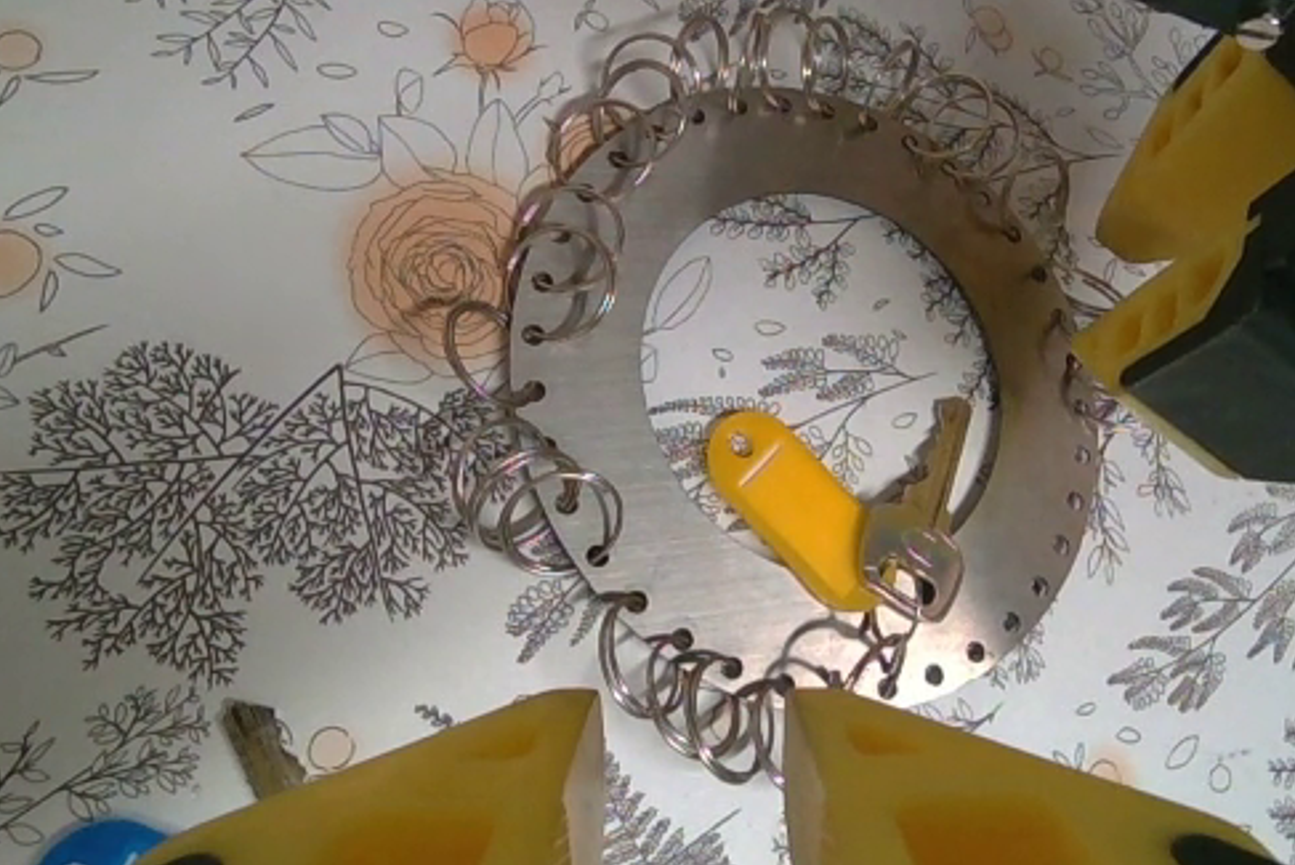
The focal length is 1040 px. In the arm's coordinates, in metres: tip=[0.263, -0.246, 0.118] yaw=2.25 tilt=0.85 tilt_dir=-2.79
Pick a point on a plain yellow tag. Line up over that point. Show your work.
Plain yellow tag: pixel (788, 509)
Spot straight below the gripper: (501, 731)
Error right in the image ≈ 0.057 m
Error up in the image ≈ 0.042 m
Image right, in the arm's axes = (cos(yaw), sin(yaw)) = (cos(2.25), sin(2.25)) = (-0.628, 0.778)
Image up, in the arm's axes = (-sin(yaw), cos(yaw)) = (-0.778, -0.628)
Move = error right * image right + error up * image up = 0.057 * (-0.628, 0.778) + 0.042 * (-0.778, -0.628) = (-0.068, 0.018) m
Target = tip + move = (0.263, -0.246) + (-0.068, 0.018) = (0.195, -0.228) m
Length of the move = sqrt((-0.068)^2 + 0.018^2) = 0.070 m
Lined up to begin with (within 0.02 m)? 0.070 >= 0.02, so no
